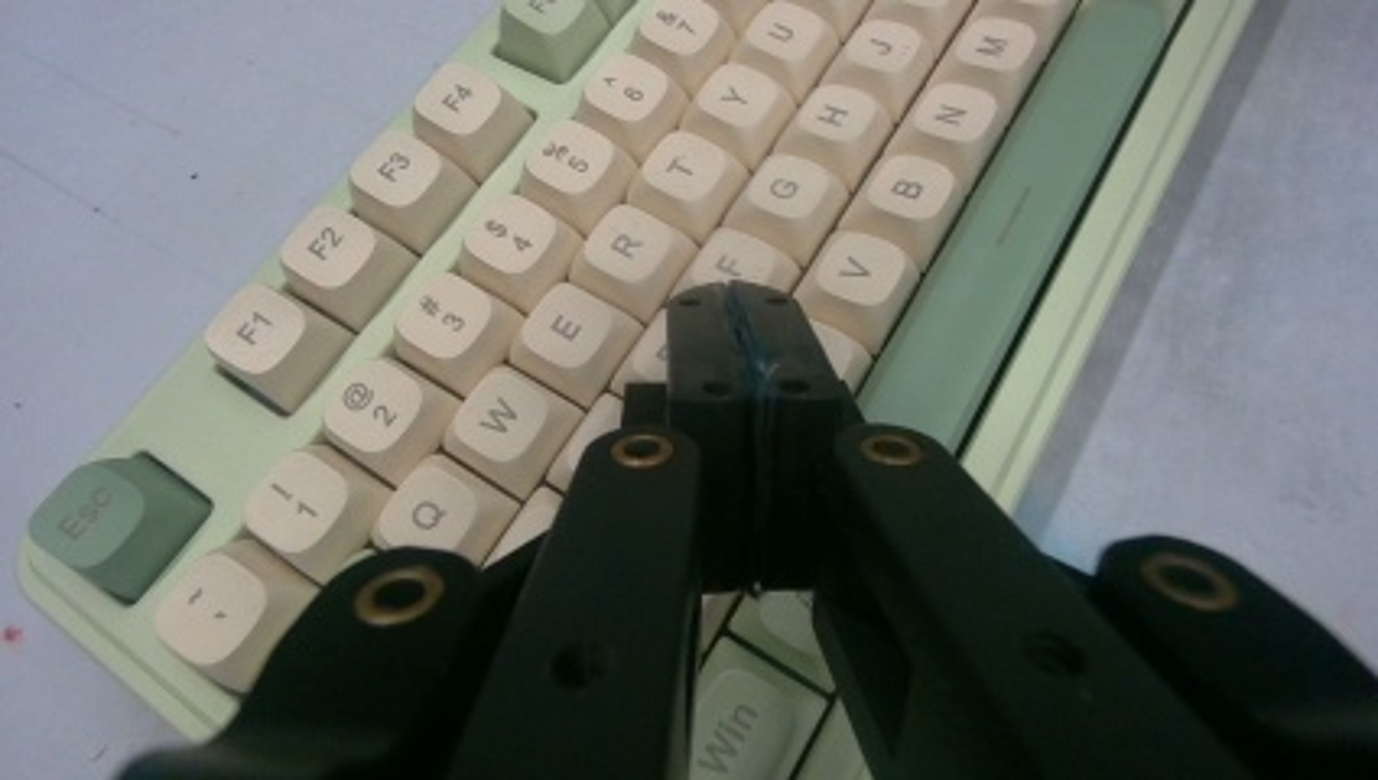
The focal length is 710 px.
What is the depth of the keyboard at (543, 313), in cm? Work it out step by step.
True size ≈ 20.8 cm
Endpoints: (110, 437), (1192, 129)
Size in the image = √((1192 - 110)² + (437 - 129)²) = 1125 px
Depth = focal length · true size / size in the image = 710 · 20.8 / 1125 = 13.1 cm
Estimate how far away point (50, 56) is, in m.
0.224
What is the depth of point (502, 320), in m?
0.122
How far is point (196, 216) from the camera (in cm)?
18.8
